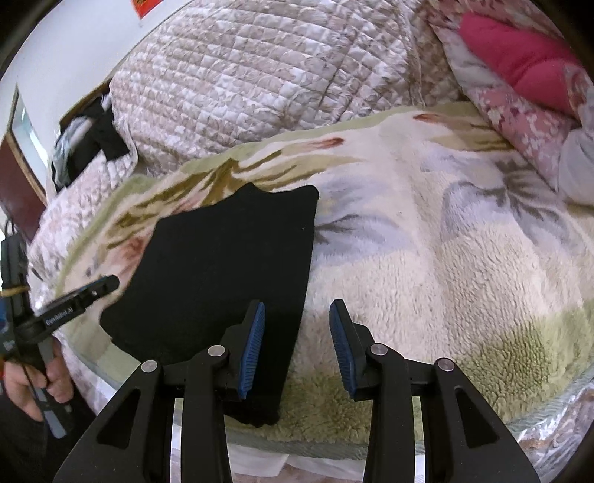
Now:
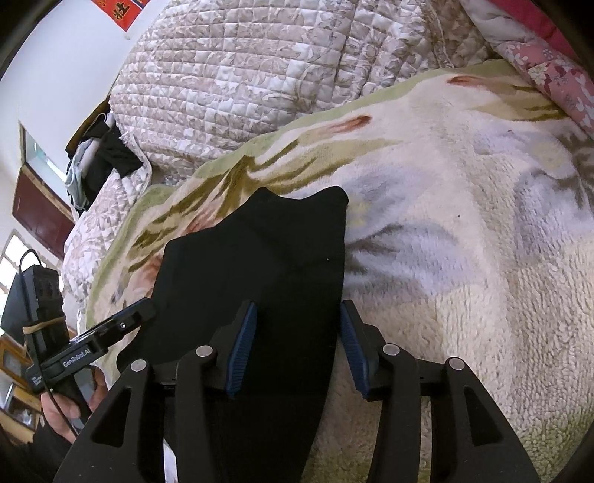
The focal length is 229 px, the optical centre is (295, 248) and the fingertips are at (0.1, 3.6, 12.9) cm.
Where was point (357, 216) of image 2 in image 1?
[325, 208]
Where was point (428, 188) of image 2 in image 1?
[381, 193]
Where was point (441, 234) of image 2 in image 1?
[386, 221]
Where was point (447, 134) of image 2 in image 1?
[402, 157]
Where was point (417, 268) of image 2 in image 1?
[366, 239]
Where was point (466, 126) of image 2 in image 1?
[417, 152]
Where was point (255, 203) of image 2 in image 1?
[243, 193]
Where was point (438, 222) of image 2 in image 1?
[385, 214]
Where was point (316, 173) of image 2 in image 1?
[295, 177]
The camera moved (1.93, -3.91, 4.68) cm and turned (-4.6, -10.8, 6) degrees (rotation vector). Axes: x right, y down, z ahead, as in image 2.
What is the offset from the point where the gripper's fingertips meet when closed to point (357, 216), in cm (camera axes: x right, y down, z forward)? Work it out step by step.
Match in image 1: (325, 208)
Lens distortion: small
With the camera's turn undone = (325, 208) rotated by (4.6, 10.8, -6) degrees = (366, 181)
Shift in y = 181 − 216 = -35 px
Pixels from centre = 181 − 248 = -67 px
Depth = (focal length × move down − pixels from centre × move ahead) / shift = (229 × (-3.91) − (-67) × 4.68) / (-35) = (-895.39 − (-313.56)) / (-35) = -581.83 / (-35) = 16.6 cm
Right of the camera = (x − centre x) × depth / focal length = (357 − 295) × 16.6 / 229 = 4.5 cm
Down from the camera = (y − centre y) × depth / focal length = (216 − 248) × 16.6 / 229 = -2.3 cm
Offset = (right, down, depth) − fingertips = (4.5, -2.3, 16.6) − (0.1, 3.6, 12.9) = (4.4, -5.9, 3.7) cm
Between the fingers? no
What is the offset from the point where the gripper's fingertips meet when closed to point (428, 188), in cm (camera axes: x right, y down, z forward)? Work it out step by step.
Match in image 1: (381, 193)
Lens distortion: large, but it mostly cancels out here
With the camera's turn undone = (381, 193) rotated by (4.6, 10.8, -6) degrees = (429, 154)
Shift in y = 154 − 188 = -34 px
Pixels from centre = 154 − 248 = -94 px
Depth = (focal length × move down − pixels from centre × move ahead) / shift = (229 × (-3.91) − (-94) × 4.68) / (-34) = (-895.39 − (-439.92)) / (-34) = -455.47 / (-34) = 13.4 cm
Right of the camera ≈ 9.2 cm
Down from the camera ≈ -4.2 cm
Offset = (right, down, depth) − fingertips = (9.2, -4.2, 13.4) − (0.1, 3.6, 12.9) = (9.1, -7.8, 0.5) cm
Between the fingers? no
